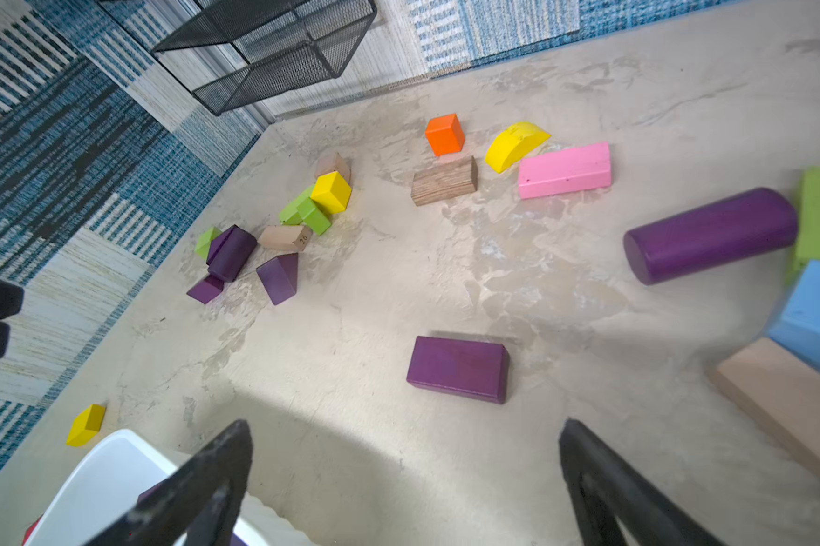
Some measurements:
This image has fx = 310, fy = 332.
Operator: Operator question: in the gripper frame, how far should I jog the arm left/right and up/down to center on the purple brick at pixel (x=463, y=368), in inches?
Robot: 1.3in to the right; 1.9in down
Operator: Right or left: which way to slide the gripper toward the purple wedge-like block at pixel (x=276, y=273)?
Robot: left
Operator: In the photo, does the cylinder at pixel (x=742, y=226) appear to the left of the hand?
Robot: no
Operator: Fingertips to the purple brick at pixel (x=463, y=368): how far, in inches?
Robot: 3.9in
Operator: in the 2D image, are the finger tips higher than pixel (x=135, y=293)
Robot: no
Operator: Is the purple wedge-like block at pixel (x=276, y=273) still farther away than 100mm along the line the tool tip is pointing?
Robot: yes
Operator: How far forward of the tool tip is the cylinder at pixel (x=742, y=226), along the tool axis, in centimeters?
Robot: 7.9cm
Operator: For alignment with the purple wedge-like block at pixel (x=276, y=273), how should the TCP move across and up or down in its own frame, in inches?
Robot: 5.3in to the left; 2.5in down
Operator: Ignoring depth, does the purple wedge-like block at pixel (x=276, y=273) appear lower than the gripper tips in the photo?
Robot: no
